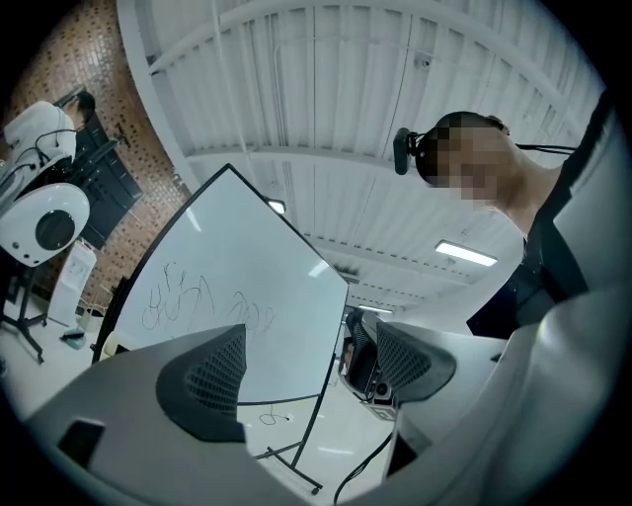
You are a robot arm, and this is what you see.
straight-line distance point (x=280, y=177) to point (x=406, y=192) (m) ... 1.66
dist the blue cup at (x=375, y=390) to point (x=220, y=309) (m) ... Not in frame
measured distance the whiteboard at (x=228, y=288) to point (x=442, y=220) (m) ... 2.50
